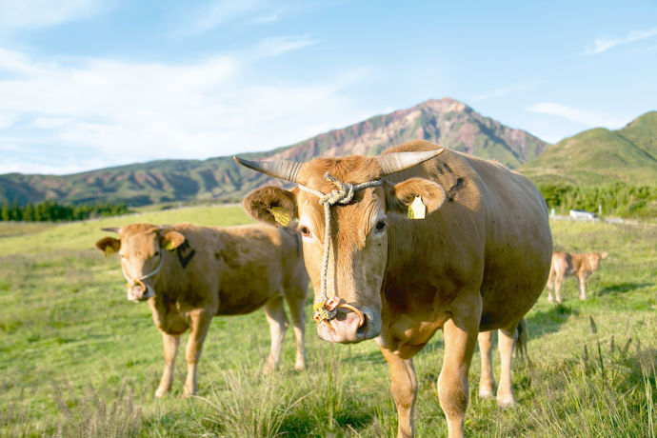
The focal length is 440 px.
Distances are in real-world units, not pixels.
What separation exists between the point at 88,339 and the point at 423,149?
12776 millimetres

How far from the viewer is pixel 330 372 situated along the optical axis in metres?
4.60

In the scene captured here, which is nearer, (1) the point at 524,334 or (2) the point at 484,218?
(2) the point at 484,218

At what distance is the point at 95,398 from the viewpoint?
14.7 feet

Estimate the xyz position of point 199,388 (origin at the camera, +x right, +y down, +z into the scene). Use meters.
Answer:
(-2.18, 2.88, 7.39)

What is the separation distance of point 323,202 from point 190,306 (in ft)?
18.9

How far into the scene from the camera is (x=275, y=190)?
326cm

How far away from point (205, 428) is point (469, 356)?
8.33 ft

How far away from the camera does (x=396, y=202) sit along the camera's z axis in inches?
122

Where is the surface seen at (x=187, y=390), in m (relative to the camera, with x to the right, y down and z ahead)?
(-2.28, 2.77, 7.04)

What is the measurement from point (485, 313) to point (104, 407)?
3.58m

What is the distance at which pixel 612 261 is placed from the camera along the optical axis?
17.0 metres

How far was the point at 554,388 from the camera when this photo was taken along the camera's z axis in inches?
152

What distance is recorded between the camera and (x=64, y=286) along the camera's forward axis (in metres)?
20.8

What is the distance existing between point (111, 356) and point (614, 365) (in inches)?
420

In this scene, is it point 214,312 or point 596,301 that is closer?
point 214,312

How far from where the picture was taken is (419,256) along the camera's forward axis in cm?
333

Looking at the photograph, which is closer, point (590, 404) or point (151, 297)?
point (590, 404)

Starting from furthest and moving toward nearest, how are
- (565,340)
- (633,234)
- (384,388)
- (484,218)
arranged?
1. (633,234)
2. (565,340)
3. (384,388)
4. (484,218)

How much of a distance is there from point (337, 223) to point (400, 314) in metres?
1.15

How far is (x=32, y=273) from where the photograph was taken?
955 inches

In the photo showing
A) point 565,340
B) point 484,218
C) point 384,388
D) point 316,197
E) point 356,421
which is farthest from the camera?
point 565,340

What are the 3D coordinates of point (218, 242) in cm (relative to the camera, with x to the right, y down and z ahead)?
(-217, 46, 862)
